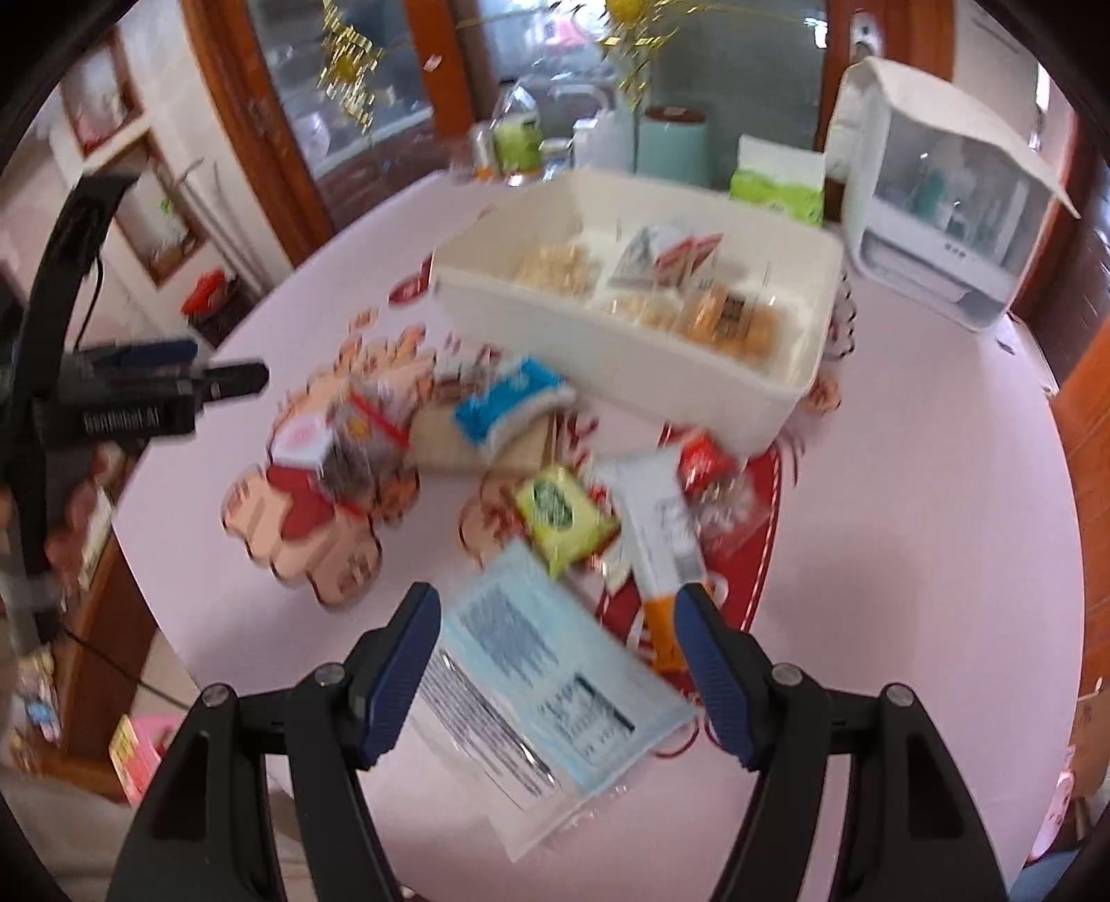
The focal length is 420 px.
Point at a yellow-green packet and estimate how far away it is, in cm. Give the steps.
Location: (568, 527)
Endpoints: (531, 537), (588, 497)
Span in the image = √((588 − 531)² + (537 − 497)²) = 70 px
Actual span ≈ 4.1 cm
Depth = focal length × actual span / span in the image = 420 × 4.1 / 70 = 24.6 cm
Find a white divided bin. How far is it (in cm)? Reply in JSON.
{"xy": [649, 370], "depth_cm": 25.8}
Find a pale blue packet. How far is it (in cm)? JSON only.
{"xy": [587, 705], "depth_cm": 19.3}
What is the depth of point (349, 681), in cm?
7.2
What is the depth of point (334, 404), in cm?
31.8
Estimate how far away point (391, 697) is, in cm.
7.6
